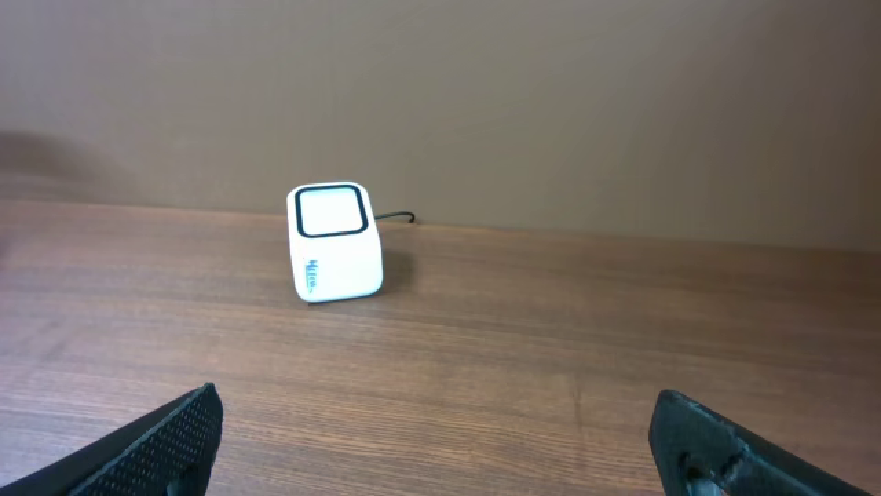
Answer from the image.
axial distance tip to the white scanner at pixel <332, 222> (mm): 365
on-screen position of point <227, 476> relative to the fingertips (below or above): below
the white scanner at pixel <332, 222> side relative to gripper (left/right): left
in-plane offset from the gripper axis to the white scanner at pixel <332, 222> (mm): 111 to the left and 100 down
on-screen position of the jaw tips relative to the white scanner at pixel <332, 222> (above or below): below
